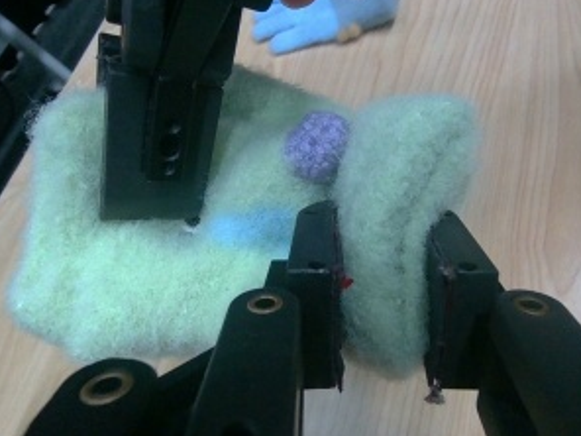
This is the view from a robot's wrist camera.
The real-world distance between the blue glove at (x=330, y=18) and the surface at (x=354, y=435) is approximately two hundred eighty-four millimetres.
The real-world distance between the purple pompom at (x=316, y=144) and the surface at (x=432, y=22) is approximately two hundred thirty-eight millimetres.
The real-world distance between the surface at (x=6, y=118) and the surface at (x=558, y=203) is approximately one thousand eight hundred ninety millimetres.
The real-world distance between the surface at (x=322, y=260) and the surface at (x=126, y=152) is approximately sixty-three millimetres.
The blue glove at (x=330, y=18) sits three hundred twenty-three millimetres from the camera.
